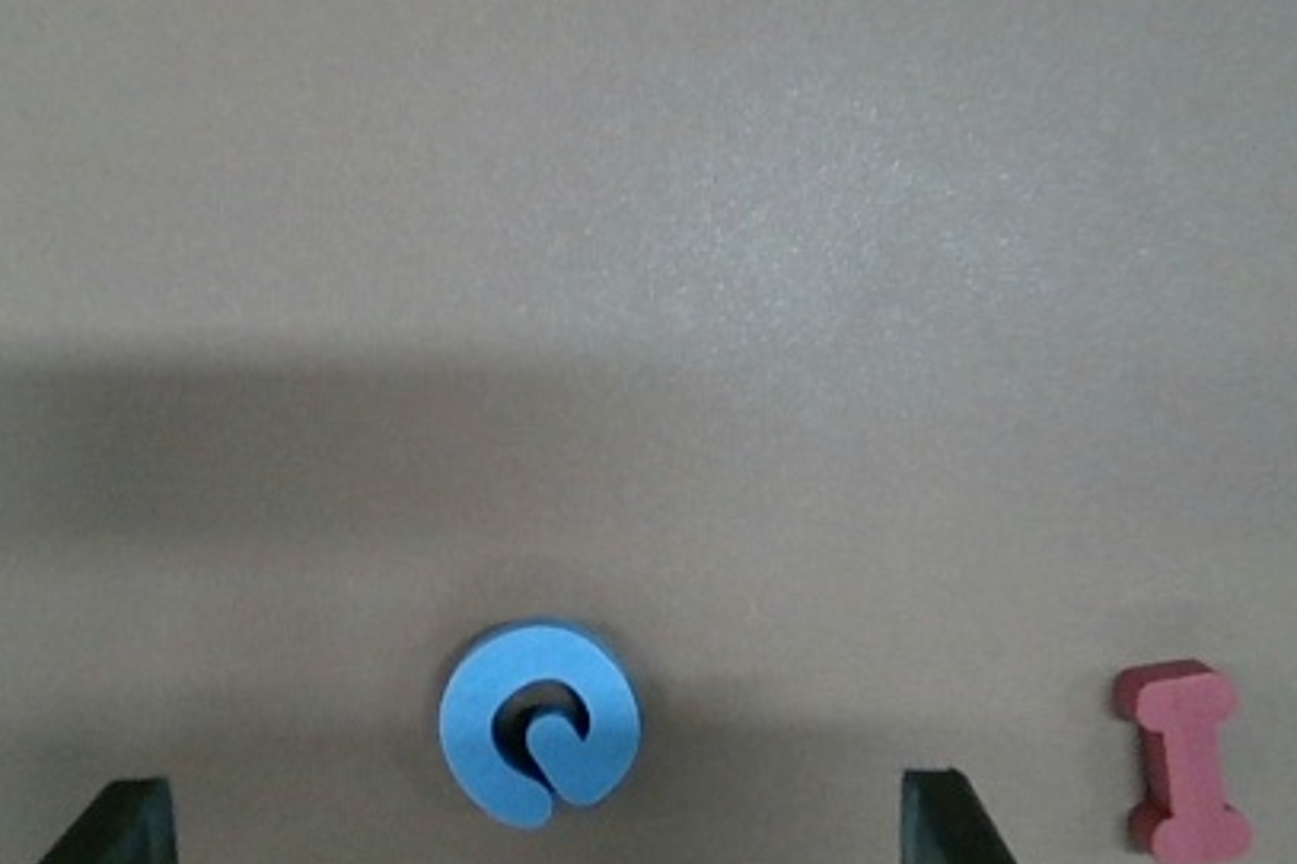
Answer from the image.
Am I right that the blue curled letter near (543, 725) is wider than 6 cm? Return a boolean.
false
